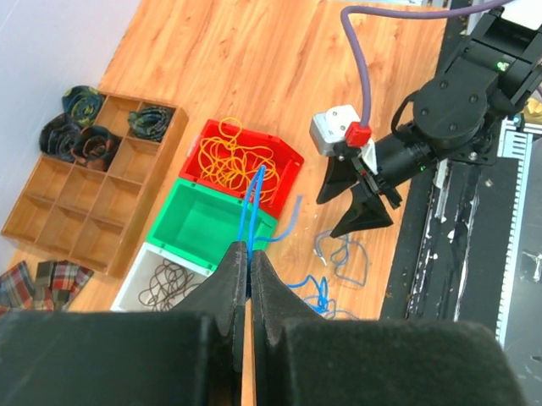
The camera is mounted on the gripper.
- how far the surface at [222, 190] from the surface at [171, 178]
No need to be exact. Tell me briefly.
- Roughly 16 cm in a straight line.
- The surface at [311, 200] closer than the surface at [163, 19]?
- yes
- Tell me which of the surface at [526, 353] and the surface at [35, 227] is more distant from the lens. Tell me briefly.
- My answer is the surface at [35, 227].
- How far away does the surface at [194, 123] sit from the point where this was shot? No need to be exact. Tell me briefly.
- 75 cm from the camera.
